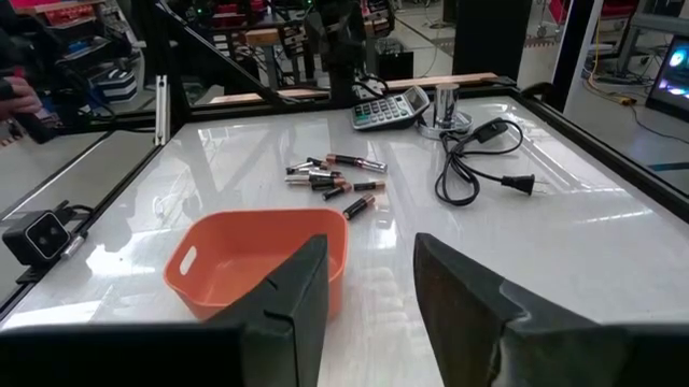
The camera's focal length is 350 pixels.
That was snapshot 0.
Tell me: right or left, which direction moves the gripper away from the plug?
left
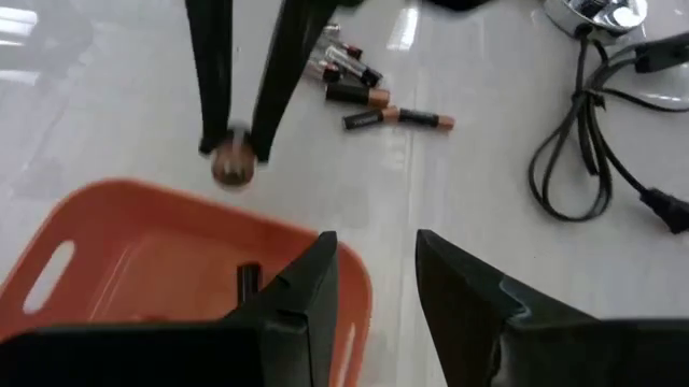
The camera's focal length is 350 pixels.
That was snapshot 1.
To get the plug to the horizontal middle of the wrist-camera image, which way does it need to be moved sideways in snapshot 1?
left
